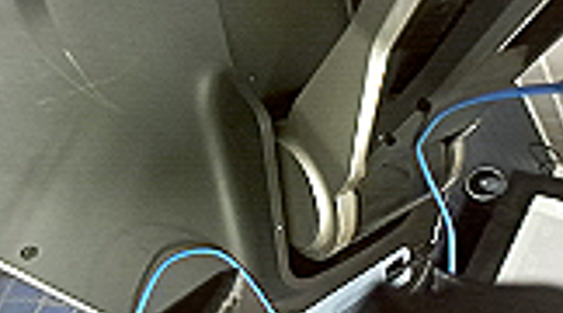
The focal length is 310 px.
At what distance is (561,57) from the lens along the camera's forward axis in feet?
3.74

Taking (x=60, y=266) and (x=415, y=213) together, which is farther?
(x=415, y=213)

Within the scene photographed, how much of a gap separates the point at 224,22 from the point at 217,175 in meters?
0.14

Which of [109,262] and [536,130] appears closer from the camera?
[109,262]

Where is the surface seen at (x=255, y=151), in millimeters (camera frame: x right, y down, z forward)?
(-21, -4, 250)

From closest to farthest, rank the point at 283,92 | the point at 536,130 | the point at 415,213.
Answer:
the point at 283,92 → the point at 415,213 → the point at 536,130

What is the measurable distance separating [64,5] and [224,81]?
0.385ft

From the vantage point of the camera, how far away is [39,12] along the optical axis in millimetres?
201

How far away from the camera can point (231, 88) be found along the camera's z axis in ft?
0.83

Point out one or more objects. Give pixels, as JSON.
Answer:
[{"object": "blue cable", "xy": [425, 168]}]

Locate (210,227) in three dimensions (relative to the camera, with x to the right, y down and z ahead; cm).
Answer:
(-6.2, 6.2, 26.9)

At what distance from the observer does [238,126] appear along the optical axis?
25.4cm

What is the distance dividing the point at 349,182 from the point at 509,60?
0.13 m

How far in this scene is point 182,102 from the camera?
0.818 ft

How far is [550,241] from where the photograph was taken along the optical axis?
91.2 cm

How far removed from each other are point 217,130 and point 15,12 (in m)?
0.15

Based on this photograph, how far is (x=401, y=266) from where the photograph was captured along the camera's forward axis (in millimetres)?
416

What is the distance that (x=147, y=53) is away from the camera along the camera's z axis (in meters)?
0.24
